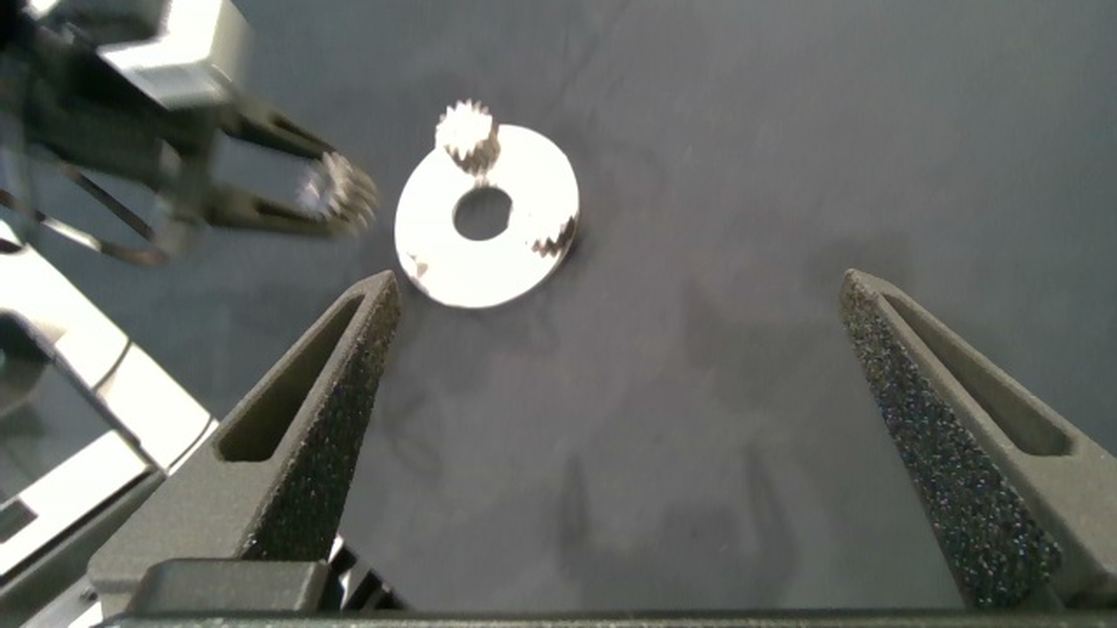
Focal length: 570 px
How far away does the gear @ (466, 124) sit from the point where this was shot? ~39.4cm
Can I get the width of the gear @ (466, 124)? ~4.6cm
